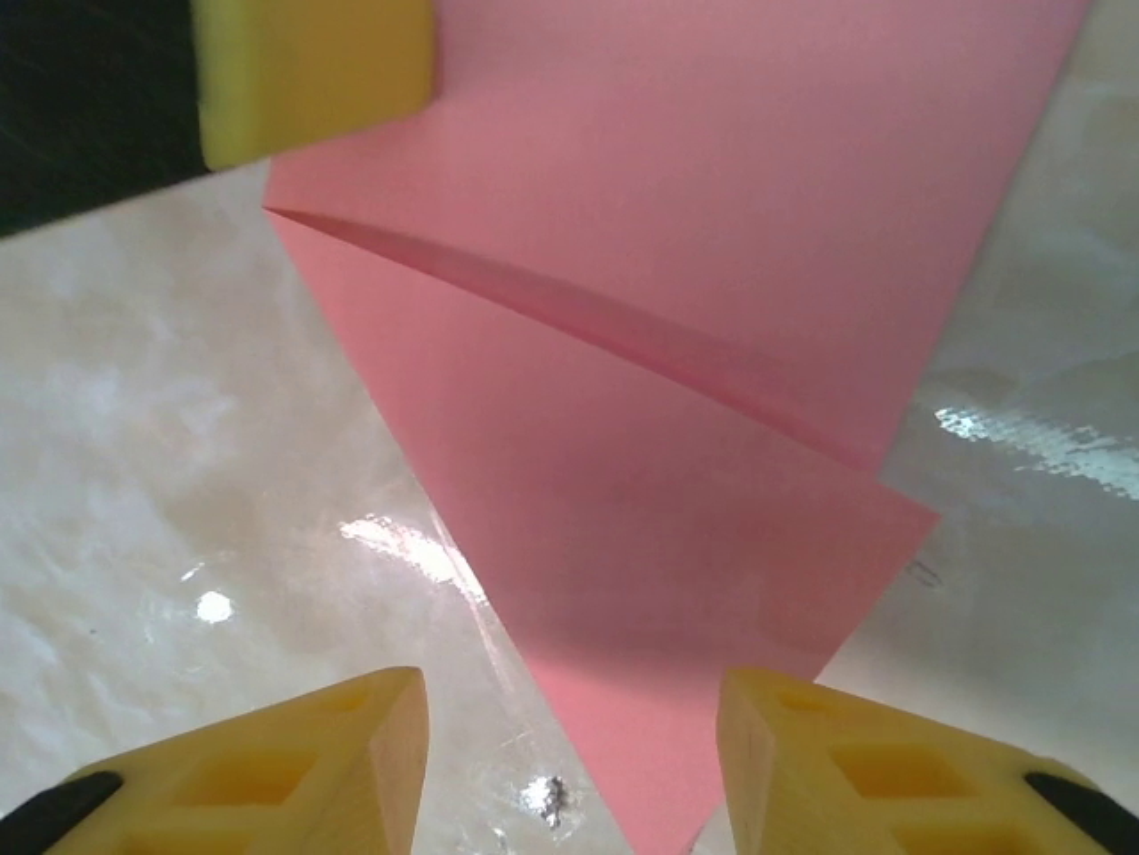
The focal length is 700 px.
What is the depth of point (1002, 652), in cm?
10.7
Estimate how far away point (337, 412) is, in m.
0.134
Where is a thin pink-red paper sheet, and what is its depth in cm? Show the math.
Pixel: (634, 289)
Opposite edges: (295, 259), (891, 436)
Apparent size = √((891 - 295)² + (436 - 259)²) = 622 px
True size ≈ 10.8 cm
Distance = focal length · true size / apparent size = 700 · 10.8 / 622 = 12.2 cm
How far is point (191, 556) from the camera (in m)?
0.151
